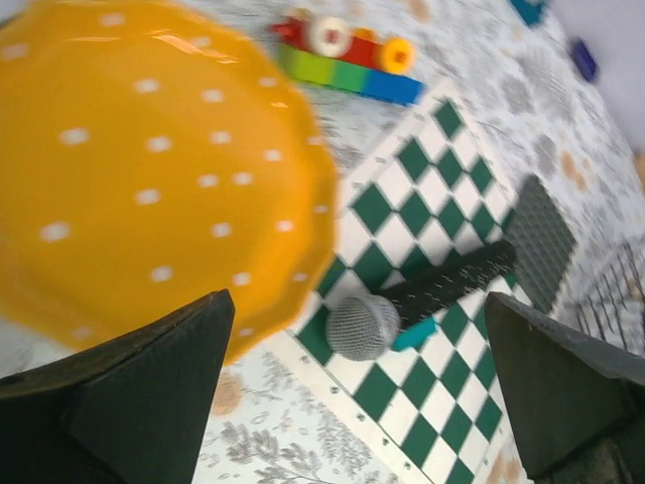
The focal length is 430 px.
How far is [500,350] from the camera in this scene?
5.03 inches

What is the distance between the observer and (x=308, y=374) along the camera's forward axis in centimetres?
33.2

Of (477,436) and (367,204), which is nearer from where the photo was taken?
(367,204)

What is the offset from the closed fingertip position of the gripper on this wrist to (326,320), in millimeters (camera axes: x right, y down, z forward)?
(-8, 42, 195)

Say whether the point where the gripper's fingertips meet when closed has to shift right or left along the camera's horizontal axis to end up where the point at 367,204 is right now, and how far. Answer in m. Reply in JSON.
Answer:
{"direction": "right", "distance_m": 0.028}

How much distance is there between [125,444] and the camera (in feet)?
0.284

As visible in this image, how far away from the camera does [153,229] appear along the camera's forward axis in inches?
9.38

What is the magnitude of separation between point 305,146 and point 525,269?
330mm

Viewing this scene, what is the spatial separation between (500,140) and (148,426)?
49.9cm

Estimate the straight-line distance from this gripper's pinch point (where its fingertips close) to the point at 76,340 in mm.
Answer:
139

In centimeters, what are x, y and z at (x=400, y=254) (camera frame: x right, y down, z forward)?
(7.2, 1.2, 39.3)

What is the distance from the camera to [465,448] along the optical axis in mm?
419

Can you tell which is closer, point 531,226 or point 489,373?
point 489,373

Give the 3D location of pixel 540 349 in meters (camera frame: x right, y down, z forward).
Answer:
(0.052, 0.026, 0.098)

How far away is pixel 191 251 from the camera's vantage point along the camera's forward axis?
247 mm

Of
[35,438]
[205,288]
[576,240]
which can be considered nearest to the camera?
[35,438]

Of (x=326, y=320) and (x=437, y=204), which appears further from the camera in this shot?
(x=437, y=204)

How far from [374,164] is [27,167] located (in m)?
0.255

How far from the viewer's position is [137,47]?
0.239 metres

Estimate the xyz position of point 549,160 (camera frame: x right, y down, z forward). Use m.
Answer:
(0.306, -0.109, 0.556)

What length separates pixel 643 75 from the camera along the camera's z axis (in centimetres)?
61.1

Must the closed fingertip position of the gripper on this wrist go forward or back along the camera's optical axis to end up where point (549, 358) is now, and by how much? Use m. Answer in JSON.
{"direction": "back", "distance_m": 0.055}

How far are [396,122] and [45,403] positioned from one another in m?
0.381

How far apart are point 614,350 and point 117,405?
101 mm

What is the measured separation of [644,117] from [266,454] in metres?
0.764

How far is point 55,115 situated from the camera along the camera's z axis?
0.216 metres

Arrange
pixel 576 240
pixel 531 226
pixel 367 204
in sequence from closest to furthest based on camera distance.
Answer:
pixel 367 204 → pixel 531 226 → pixel 576 240
